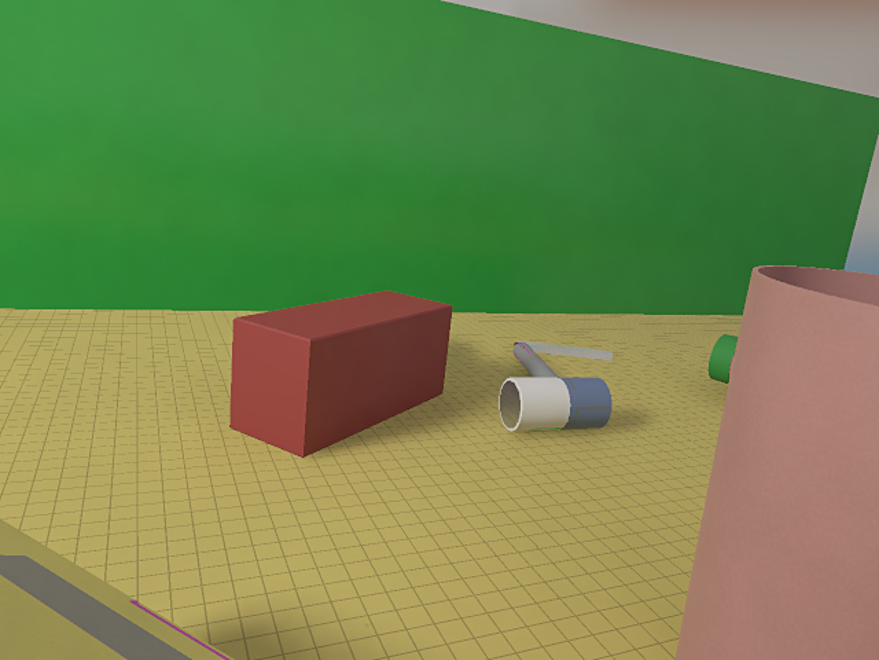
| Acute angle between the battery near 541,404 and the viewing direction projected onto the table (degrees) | 70 |
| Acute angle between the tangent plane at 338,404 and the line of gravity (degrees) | 0 |
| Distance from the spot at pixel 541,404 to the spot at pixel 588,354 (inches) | 6.7 |
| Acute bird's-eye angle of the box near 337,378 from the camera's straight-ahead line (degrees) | 30 |
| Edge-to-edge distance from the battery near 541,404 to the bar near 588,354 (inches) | 4.9 |
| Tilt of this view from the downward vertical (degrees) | 76 |
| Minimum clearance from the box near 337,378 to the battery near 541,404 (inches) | 1.5 |
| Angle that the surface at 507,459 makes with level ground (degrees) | 0 |
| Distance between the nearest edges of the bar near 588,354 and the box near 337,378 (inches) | 4.9 |
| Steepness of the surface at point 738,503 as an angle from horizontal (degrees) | 89 |
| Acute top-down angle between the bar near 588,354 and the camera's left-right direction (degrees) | 3 |
